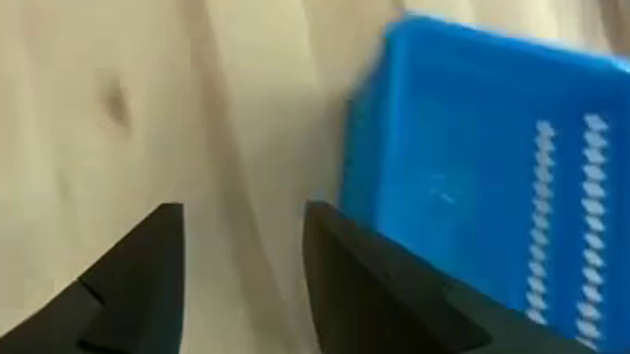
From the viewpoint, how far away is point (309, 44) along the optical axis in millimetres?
280

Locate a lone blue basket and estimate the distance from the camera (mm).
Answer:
(506, 200), 299 mm

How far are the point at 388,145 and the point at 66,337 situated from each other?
0.572 ft

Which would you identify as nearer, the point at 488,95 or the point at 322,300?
the point at 322,300

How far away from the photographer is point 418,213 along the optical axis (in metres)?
0.285

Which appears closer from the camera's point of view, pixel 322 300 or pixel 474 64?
pixel 322 300

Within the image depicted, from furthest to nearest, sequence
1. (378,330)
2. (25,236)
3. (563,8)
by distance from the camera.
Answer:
1. (563,8)
2. (25,236)
3. (378,330)

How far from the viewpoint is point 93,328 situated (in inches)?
2.44

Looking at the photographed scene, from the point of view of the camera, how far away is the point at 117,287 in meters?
0.072

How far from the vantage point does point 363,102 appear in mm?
256

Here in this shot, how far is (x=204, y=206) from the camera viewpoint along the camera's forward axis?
0.255m

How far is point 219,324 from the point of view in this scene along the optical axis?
9.96 inches

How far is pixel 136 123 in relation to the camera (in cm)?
24.8

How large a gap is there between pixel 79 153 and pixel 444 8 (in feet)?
0.607

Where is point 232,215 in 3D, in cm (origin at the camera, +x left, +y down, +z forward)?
(3.6, 1.6, 25.9)

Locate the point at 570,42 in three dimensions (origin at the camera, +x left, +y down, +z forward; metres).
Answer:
(-0.125, -0.068, 0.329)

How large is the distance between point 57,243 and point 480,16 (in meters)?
0.224

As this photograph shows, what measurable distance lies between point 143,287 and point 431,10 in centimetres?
26.0
